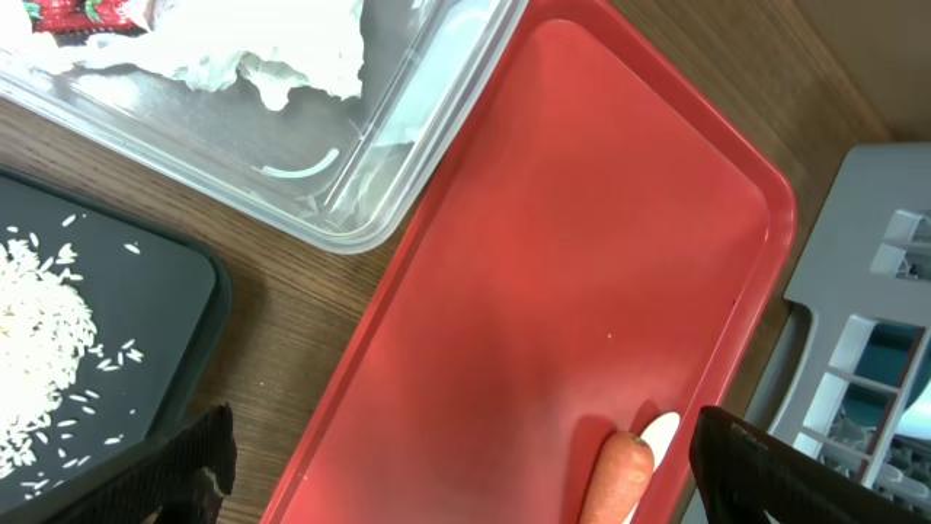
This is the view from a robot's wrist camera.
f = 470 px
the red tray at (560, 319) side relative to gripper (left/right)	right
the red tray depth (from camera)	12.7 inches
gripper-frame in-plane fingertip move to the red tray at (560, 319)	right by 2.5 inches and down by 4.1 inches
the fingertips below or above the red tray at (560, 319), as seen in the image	below
